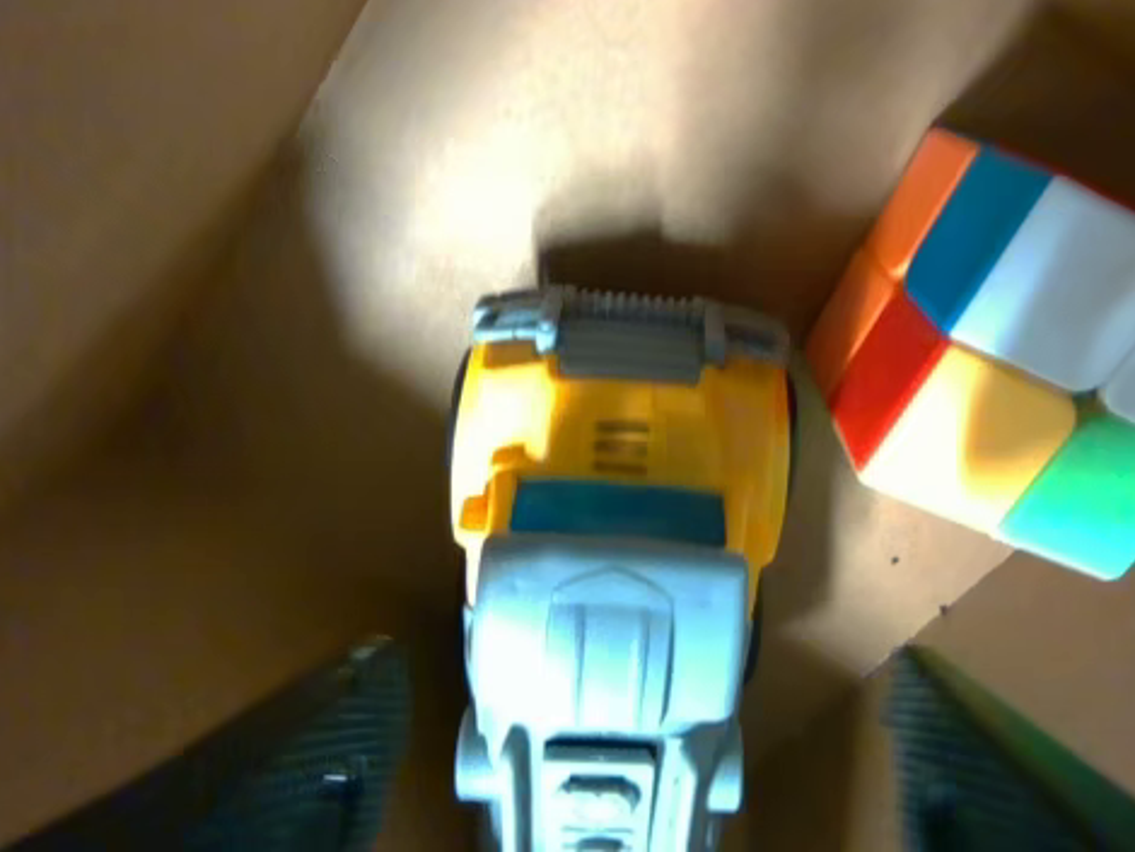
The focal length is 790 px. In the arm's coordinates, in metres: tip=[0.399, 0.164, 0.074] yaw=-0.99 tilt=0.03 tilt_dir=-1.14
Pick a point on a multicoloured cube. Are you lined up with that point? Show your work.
Multicoloured cube: at (1058, 360)
Going straight down, the gripper lands at: (636, 625)
Offset right in the image ≈ 0.060 m
Offset up in the image ≈ 0.033 m
Image right, in the arm's axes = (cos(yaw), sin(yaw)) = (cos(-0.99), sin(-0.99)) = (0.549, -0.836)
Image up, in the arm's axes = (-sin(yaw), cos(yaw)) = (0.836, 0.549)
Move = offset right * image right + offset up * image up = 0.060 * (0.549, -0.836) + 0.033 * (0.836, 0.549) = (0.061, -0.032) m
Goal = tip + move = (0.399, 0.164) + (0.061, -0.032) = (0.460, 0.132) m
Length of the move = sqrt(0.061^2 + (-0.032)^2) = 0.069 m
Lined up (within 0.02 m)? 0.069 >= 0.02, so no
